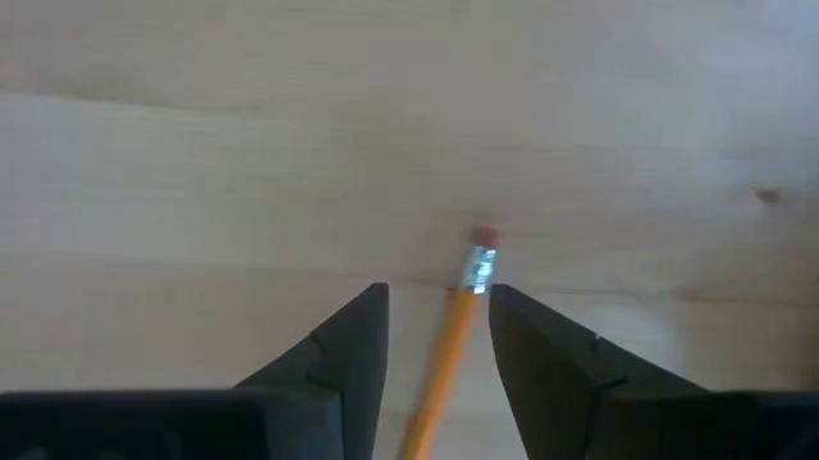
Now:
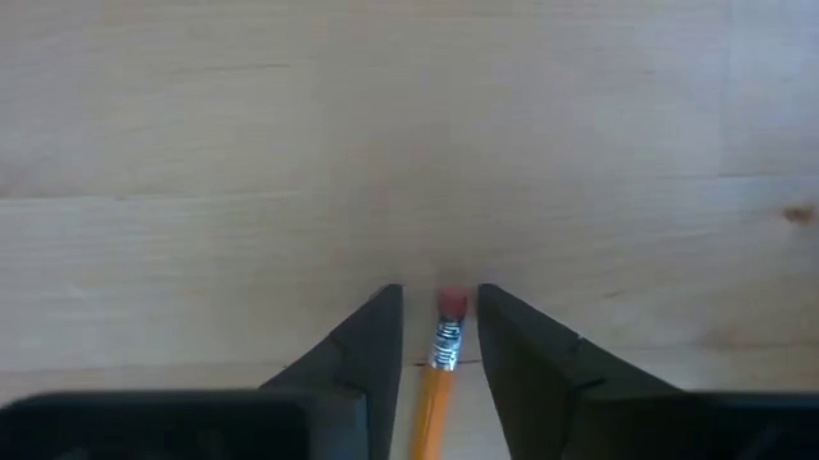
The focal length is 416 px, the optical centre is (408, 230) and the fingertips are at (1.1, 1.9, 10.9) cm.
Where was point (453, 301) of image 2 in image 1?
[488, 233]
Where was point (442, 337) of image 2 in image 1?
[475, 263]
